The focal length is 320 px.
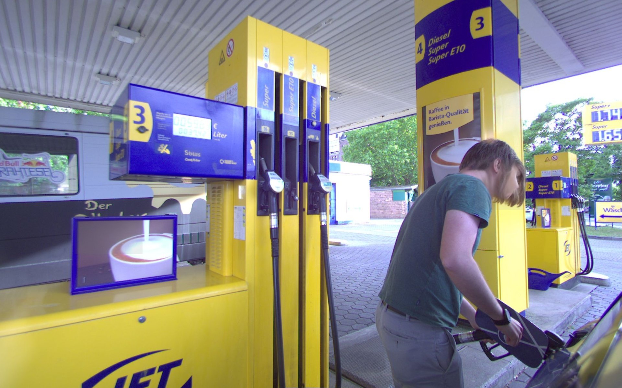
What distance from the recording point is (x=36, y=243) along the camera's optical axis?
4071 millimetres

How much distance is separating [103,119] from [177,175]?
4.20m

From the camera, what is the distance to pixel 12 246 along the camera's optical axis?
3.95 metres

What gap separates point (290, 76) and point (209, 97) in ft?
1.30

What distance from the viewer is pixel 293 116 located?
1.57 m

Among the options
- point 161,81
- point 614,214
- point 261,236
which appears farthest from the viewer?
point 614,214

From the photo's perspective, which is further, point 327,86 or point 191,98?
point 327,86

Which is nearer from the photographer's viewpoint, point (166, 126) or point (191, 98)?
point (166, 126)

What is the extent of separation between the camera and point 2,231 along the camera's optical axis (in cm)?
387

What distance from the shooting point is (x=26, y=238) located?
3.96 metres

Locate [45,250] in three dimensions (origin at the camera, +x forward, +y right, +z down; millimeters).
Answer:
(4148, -3366, 748)

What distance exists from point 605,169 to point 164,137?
7649 centimetres

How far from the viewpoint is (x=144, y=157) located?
4.34 ft

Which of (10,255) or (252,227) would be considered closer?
(10,255)

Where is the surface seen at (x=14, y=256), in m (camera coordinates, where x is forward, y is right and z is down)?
(3.92, -3.56, 0.78)

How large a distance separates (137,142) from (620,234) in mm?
21132

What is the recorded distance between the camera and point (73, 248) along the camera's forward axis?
169 inches

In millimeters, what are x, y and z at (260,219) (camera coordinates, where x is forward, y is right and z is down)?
(20672, -2998, 1820)

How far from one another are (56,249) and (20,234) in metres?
0.41

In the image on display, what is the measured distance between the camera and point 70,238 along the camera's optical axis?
14.0 ft

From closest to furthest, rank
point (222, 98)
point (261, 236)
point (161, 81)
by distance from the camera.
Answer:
point (161, 81) → point (222, 98) → point (261, 236)

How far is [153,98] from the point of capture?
136cm

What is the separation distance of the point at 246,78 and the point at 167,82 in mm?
595
